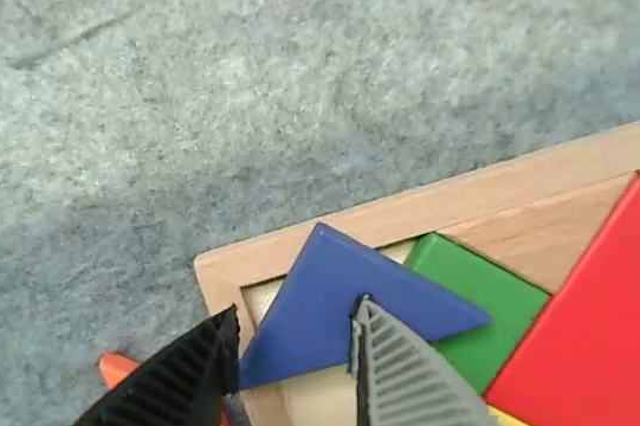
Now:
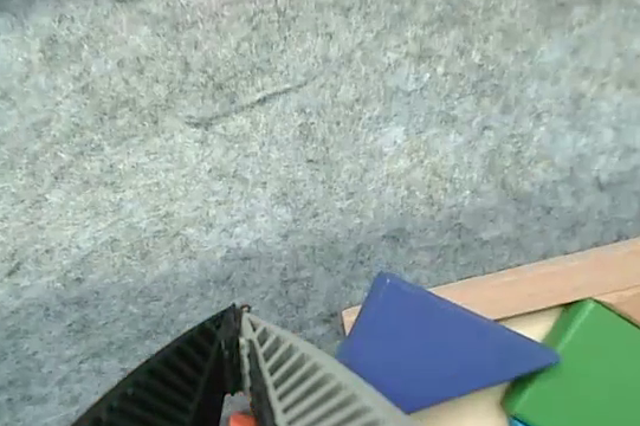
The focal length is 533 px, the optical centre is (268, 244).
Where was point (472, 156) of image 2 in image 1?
[318, 86]
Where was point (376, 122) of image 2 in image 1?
[213, 53]
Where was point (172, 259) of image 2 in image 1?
[17, 211]
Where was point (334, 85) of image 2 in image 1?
[162, 14]
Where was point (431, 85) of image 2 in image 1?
[267, 9]
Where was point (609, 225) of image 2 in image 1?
[466, 152]
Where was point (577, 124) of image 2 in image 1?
[427, 45]
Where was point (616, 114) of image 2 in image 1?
[468, 31]
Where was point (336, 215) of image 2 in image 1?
[182, 157]
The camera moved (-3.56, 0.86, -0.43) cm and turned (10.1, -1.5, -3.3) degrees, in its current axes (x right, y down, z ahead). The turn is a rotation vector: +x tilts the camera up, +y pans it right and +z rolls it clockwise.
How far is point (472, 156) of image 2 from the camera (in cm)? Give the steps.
In image 1: (318, 86)
Lens distortion: small
With the camera's turn undone = (318, 86) rotated by (-10.1, 1.5, 3.3) degrees = (336, 187)
Parallax in x = 336 - 472 = -136 px
Pixels from centre = 336 - 268 = 68 px
Depth = (focal length * move right - pixels from centre * move ahead) / parallax = (533 * (-3.56) - 68 * (-0.43)) / (-136) = (-1897.48 - (-29.24)) / (-136) = -1868.24 / (-136) = 13.7 cm
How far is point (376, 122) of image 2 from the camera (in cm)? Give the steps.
In image 1: (213, 53)
Lens distortion: small
With the camera's turn undone = (213, 53) rotated by (-10.1, 1.5, 3.3) degrees = (237, 152)
Parallax in x = 237 - 376 = -139 px
Pixels from centre = 237 - 268 = -31 px
Depth = (focal length * move right - pixels from centre * move ahead) / parallax = (533 * (-3.56) - (-31) * (-0.43)) / (-139) = (-1897.48 - 13.33) / (-139) = -1910.81 / (-139) = 13.7 cm
